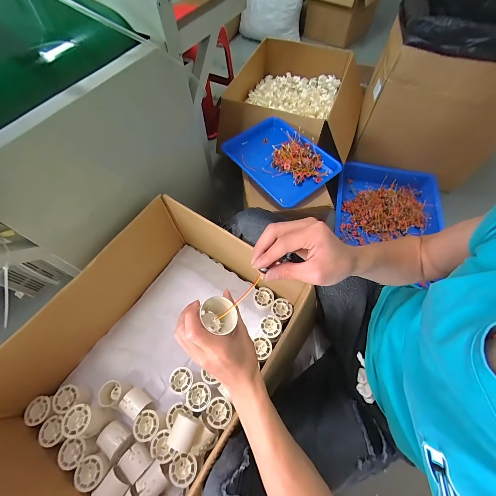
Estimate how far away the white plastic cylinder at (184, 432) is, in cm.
48.6
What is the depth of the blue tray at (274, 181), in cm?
78.3
